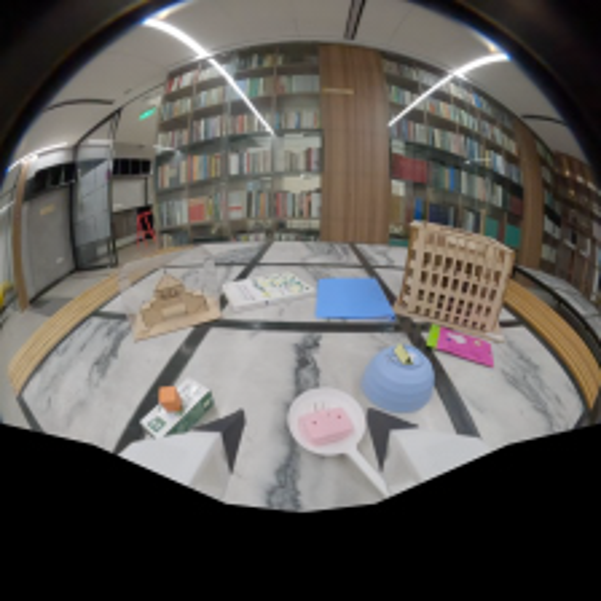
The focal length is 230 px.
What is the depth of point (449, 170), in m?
1.893
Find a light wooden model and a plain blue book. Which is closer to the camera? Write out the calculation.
Light wooden model: pixel (175, 307), depth ≈ 63.2 cm
Plain blue book: pixel (355, 299), depth ≈ 76.4 cm
Compare the depths: 63.2 < 76.4
Closer: light wooden model
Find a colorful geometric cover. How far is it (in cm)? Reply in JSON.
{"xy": [269, 288], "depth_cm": 81.0}
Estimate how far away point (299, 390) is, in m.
0.411
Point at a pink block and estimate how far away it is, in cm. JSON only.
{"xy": [323, 427], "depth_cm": 29.2}
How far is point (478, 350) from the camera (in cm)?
47.4
